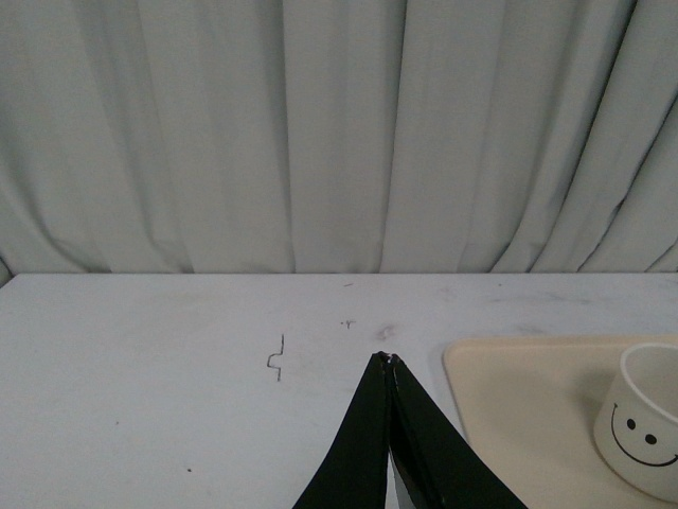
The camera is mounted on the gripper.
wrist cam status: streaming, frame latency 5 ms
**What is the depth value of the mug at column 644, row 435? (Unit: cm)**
~30.3 cm

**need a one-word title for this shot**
Smiley

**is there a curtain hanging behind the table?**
Yes, a pale grey one

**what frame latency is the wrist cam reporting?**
5 ms

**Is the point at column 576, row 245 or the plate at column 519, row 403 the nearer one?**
the plate at column 519, row 403

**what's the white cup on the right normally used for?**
It's normally used for holding drinks.

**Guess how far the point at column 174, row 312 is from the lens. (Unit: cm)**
~52.1 cm

